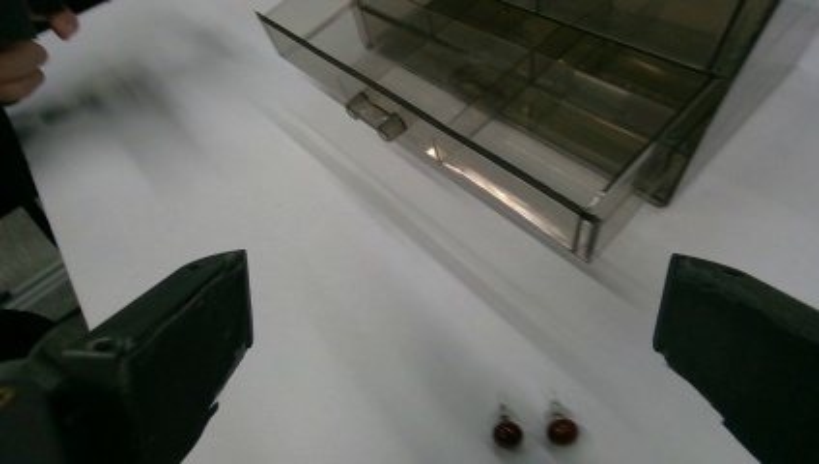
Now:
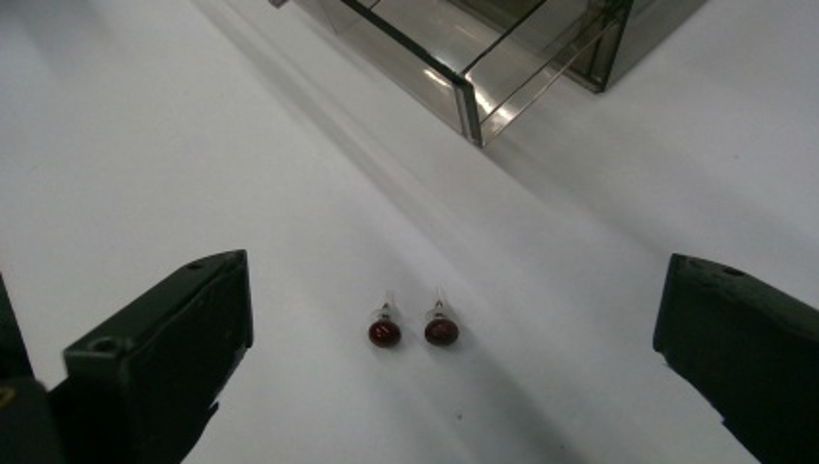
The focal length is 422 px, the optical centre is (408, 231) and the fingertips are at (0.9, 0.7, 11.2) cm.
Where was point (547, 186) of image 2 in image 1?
[632, 290]
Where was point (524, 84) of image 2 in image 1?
[615, 210]
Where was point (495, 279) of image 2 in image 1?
[601, 378]
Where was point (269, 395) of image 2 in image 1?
out of view
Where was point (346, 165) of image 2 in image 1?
[441, 272]
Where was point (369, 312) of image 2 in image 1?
[488, 412]
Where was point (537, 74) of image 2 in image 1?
[625, 202]
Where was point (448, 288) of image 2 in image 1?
[558, 388]
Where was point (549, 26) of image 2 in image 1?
[641, 166]
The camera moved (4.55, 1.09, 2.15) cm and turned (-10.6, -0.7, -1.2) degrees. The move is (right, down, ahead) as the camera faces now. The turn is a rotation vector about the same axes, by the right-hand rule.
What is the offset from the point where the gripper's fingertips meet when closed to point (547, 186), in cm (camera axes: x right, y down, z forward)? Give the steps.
Same point in image 1: (632, 290)
Lens distortion: small
With the camera's turn undone = (632, 290) rotated by (10.6, 0.7, 1.2) degrees = (636, 216)
Parallax in x = 636 − 547 = 89 px
Pixels from centre = 636 − 408 = 228 px
Depth = (focal length × move right − pixels from centre × move ahead) / parallax = (422 × 4.55 − 228 × 2.15) / 89 = (1920.1 − 490.2) / 89 = 1429.9 / 89 = 16.1 cm
Right of the camera = (x − centre x) × depth / focal length = (547 − 408) × 16.1 / 422 = 5.3 cm
Down from the camera = (y − centre y) × depth / focal length = (186 − 231) × 16.1 / 422 = -1.7 cm
From the fingertips = (right, down, depth) − fingertips = (5.3, -1.7, 16.1) − (0.9, 0.7, 11.2) = (4.4, -2.4, 4.9) cm
Between the fingers? no
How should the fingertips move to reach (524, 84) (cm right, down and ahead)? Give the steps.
Same point in image 1: (615, 210)
Lens distortion: small
With the camera's turn undone = (615, 210) rotated by (10.6, 0.7, 1.2) degrees = (628, 134)
Parallax in x = 628 − 524 = 104 px
Pixels from centre = 628 − 408 = 220 px
Depth = (focal length × move right − pixels from centre × move ahead) / parallax = (422 × 4.55 − 220 × 2.15) / 104 = (1920.1 − 473) / 104 = 1447.1 / 104 = 13.9 cm
Right of the camera = (x − centre x) × depth / focal length = (524 − 408) × 13.9 / 422 = 3.8 cm
Down from the camera = (y − centre y) × depth / focal length = (84 − 231) × 13.9 / 422 = -4.8 cm
From the fingertips = (right, down, depth) − fingertips = (3.8, -4.8, 13.9) − (0.9, 0.7, 11.2) = (2.9, -5.5, 2.7) cm
Between the fingers? no
